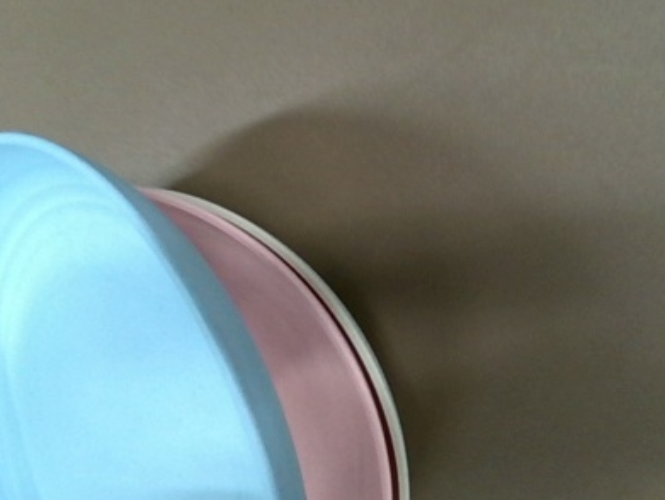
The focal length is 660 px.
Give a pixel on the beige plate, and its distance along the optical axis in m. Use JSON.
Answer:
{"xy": [390, 419], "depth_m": 0.196}

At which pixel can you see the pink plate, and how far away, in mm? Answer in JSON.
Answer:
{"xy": [327, 402], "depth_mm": 199}

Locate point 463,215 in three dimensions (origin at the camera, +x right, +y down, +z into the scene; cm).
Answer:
(4.1, -1.1, 20.7)

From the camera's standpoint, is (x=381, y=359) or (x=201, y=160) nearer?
(x=381, y=359)

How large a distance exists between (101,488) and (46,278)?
73mm

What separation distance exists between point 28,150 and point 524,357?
6.12 inches

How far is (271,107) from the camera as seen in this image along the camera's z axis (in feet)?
0.756

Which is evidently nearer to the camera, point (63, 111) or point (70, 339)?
point (70, 339)

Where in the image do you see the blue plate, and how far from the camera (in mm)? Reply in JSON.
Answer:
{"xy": [72, 402], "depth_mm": 221}

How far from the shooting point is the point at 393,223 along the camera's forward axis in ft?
0.708

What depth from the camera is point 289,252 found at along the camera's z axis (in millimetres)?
212

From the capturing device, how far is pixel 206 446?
0.197m

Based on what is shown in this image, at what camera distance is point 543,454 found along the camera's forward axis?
0.206 m

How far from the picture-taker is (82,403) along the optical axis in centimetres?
21.9

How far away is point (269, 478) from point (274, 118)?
136 mm

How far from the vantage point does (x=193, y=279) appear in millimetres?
141

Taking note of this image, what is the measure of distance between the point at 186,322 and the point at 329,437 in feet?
0.183

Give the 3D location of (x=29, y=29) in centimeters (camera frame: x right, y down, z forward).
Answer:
(-12.2, -8.8, 27.4)

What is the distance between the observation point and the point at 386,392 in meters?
0.198

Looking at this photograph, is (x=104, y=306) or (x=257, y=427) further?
(x=104, y=306)
